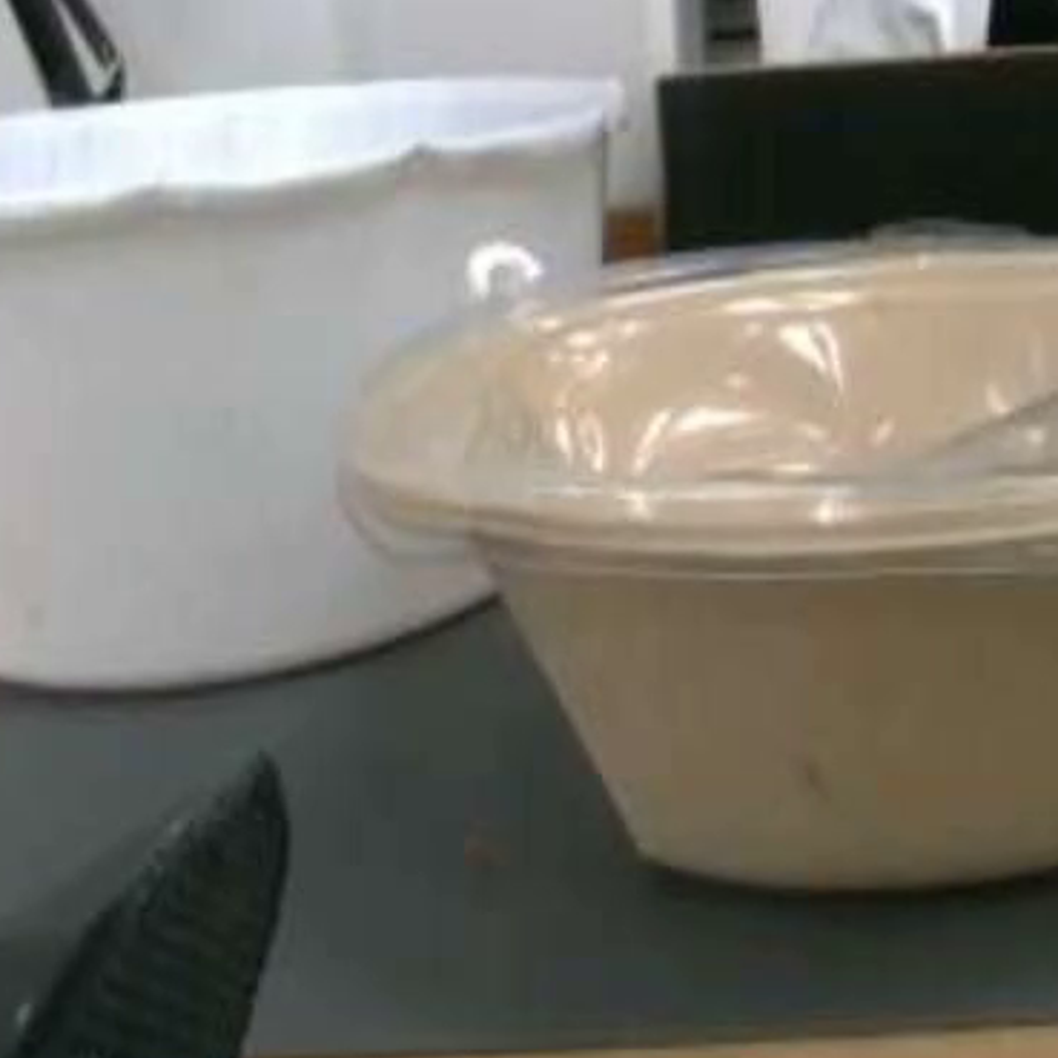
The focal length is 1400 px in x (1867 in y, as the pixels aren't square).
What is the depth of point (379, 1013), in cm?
22.4
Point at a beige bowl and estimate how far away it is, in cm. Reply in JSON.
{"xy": [870, 623], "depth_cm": 19.7}
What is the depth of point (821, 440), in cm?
29.5
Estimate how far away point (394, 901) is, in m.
0.250
